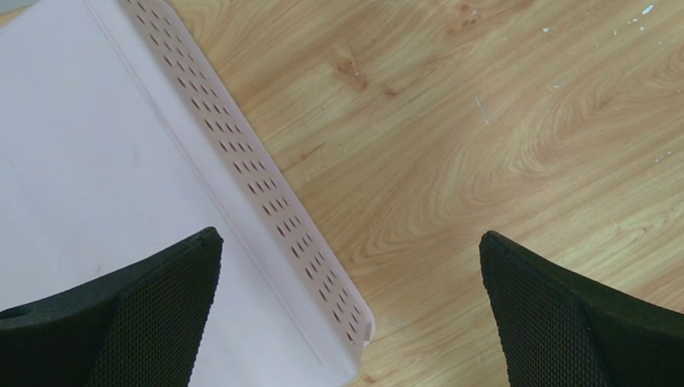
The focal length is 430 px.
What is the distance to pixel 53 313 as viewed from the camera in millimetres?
76

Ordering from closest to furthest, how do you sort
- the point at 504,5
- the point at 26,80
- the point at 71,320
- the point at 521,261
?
the point at 71,320, the point at 521,261, the point at 26,80, the point at 504,5

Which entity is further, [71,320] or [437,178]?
[437,178]

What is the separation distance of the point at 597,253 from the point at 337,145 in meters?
0.198

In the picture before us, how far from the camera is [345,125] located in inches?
12.11

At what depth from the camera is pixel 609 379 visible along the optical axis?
2.91 inches

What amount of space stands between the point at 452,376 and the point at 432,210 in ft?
0.399

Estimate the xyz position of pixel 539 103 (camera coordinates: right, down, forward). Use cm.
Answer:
(13.8, -6.3, 29.7)

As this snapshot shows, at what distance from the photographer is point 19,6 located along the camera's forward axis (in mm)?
316

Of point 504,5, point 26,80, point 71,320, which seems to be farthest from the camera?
point 504,5

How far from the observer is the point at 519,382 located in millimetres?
114

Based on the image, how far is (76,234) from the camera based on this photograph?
23.8 centimetres

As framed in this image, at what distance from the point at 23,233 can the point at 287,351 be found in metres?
0.159

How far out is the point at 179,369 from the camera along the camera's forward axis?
11.6 centimetres

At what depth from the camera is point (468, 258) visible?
1.008 feet

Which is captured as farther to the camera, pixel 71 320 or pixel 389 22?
pixel 389 22

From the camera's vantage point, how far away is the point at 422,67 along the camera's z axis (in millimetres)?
301

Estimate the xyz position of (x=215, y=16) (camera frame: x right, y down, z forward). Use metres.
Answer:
(-0.091, -0.128, 0.309)

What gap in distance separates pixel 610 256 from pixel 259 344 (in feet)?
0.804

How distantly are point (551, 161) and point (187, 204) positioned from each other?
0.788 ft

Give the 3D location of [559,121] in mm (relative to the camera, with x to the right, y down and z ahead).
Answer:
(152, -50, 297)

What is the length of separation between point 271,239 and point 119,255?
82 millimetres

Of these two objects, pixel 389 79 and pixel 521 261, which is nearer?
pixel 521 261
